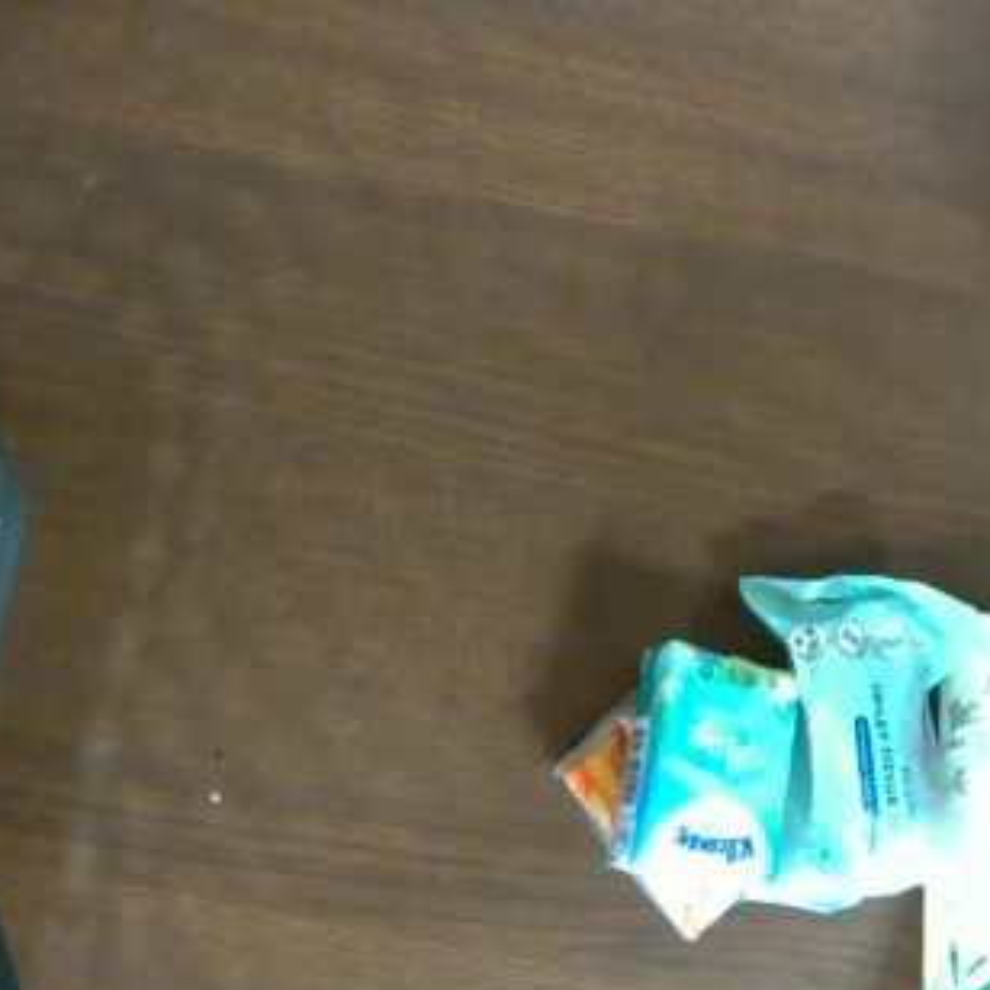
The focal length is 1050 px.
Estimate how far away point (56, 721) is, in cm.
38.4
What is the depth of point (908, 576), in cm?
39.6
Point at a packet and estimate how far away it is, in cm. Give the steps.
Pixel: (872, 631)
Edges: (857, 576), (867, 894)
Apparent size = √((867 − 857)² + (894 − 576)²) = 318 px
True size ≈ 10.8 cm
Depth = focal length × true size / apparent size = 1050 × 10.8 / 318 = 35.7 cm
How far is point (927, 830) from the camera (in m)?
0.348
